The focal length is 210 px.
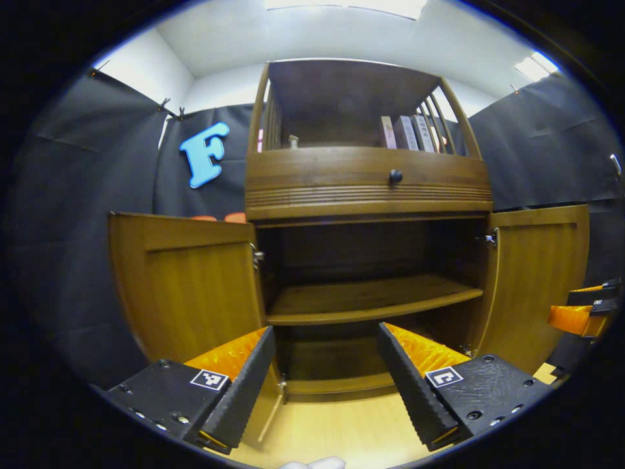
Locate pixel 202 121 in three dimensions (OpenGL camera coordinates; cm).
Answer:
(-56.8, 64.4, -80.1)

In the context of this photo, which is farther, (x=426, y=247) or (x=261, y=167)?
(x=426, y=247)

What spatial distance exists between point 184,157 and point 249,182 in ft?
2.391

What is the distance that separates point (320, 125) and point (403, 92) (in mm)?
349

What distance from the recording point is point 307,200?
1.138 ft

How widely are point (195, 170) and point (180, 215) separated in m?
0.230

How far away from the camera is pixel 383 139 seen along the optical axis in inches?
22.69

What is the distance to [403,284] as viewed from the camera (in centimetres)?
54.6

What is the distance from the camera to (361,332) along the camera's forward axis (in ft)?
2.222

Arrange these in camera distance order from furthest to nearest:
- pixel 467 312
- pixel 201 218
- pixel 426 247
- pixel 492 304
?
pixel 201 218 > pixel 426 247 > pixel 467 312 > pixel 492 304

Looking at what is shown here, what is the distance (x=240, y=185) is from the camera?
80.6 centimetres

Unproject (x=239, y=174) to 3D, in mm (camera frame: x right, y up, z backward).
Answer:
(-311, 286, -807)

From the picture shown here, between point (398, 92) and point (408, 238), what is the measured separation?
60.4 cm

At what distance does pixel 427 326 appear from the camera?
0.641 m

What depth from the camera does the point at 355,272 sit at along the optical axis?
0.715 metres

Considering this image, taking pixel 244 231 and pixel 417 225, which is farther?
pixel 417 225

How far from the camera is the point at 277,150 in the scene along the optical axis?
35.7 centimetres

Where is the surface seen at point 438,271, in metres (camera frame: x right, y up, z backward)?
(0.427, -0.145, -0.606)

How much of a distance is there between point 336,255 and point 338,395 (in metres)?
0.507

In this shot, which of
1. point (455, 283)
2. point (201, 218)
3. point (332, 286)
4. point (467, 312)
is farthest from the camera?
point (201, 218)

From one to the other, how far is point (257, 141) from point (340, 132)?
45.5 centimetres

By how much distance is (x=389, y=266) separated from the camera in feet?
2.317
